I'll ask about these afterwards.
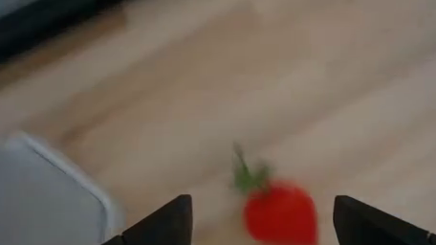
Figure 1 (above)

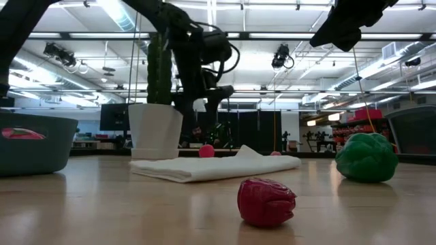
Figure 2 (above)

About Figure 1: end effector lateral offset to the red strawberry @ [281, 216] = Right by 1.3 centimetres
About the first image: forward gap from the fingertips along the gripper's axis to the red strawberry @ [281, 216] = 4.2 centimetres
